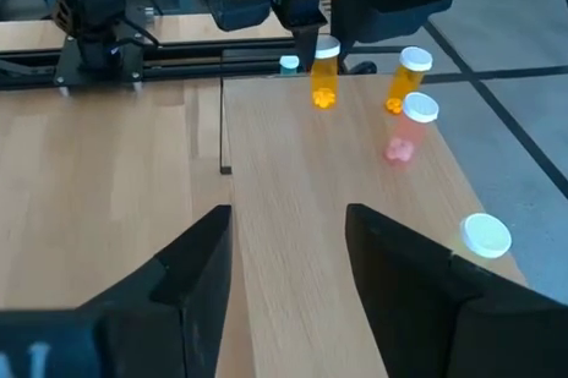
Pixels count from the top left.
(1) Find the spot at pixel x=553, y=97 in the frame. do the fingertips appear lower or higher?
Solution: The fingertips are lower in the frame.
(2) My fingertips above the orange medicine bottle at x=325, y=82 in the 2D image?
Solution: No.
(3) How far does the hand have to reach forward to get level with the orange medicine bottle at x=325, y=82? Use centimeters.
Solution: That'd be 24.1 cm.
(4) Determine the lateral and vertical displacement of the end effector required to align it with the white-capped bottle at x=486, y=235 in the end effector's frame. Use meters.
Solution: Shift 0.118 m to the right and 0.065 m down.
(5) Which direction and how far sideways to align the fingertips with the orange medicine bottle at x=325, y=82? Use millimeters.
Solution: Close to 46 mm to the right.
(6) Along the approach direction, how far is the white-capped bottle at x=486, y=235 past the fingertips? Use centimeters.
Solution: About 9.4 cm along the axis.
